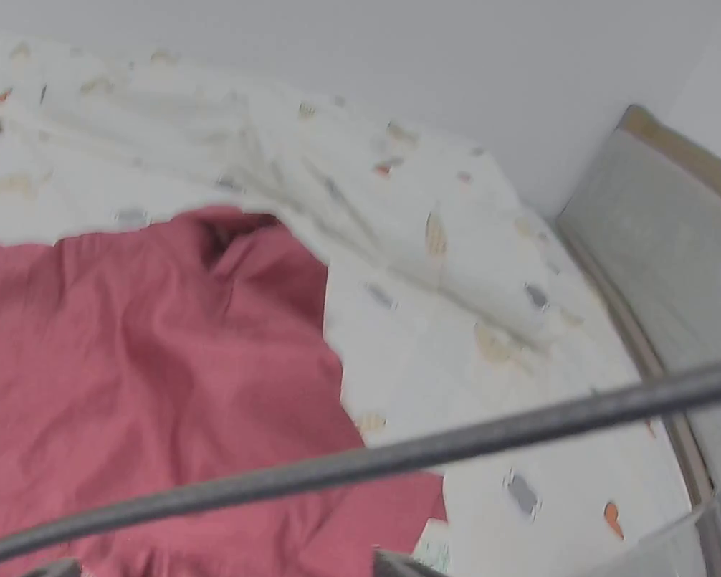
Which is further into the scene, point [332, 110] or point [107, 260]?
Point [332, 110].
How far away from the viewer does point [44, 497] sit in centimeters?
12.6 centimetres.
What is the true 3D distance from point [231, 324] to point [77, 252] in centimeters?
14.5 centimetres.
Estimate depth: point [231, 324]. I need it in centimeters.
25.4 centimetres.
What's the depth of point [466, 523] in this frame in centimeters?
24.7 centimetres.
